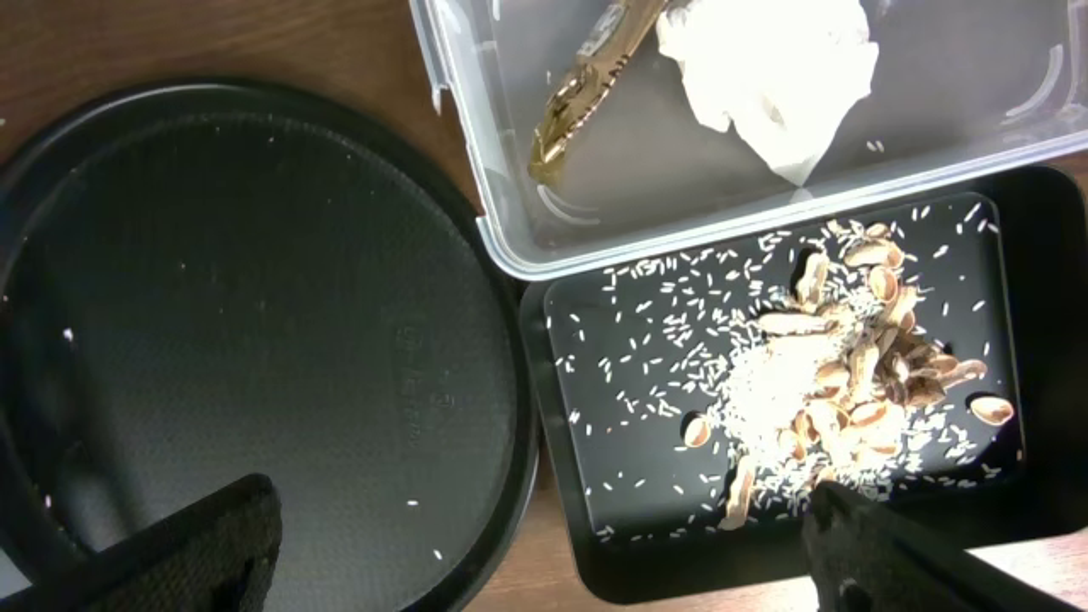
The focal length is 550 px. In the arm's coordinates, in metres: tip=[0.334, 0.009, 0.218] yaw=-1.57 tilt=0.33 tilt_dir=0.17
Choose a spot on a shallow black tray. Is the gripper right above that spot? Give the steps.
Shallow black tray: pixel (1029, 507)
Spot straight below the gripper: (564, 326)
Error right in the image ≈ 0.258 m
Error up in the image ≈ -0.096 m
Image right, in the arm's axes = (cos(yaw), sin(yaw)) = (cos(-1.57), sin(-1.57)) = (0.001, -1.000)
Image up, in the arm's axes = (-sin(yaw), cos(yaw)) = (1.000, 0.001)
Move = error right × image right + error up × image up = 0.258 × (0.001, -1.000) + (-0.096) × (1.000, 0.001) = (-0.096, -0.258) m
Target = tip + move = (0.334, 0.009) + (-0.096, -0.258) = (0.238, -0.249) m
Length of the move = √((-0.096)² + (-0.258)²) = 0.275 m
Lined up (within 0.02 m)? 0.275 ≥ 0.02, so no
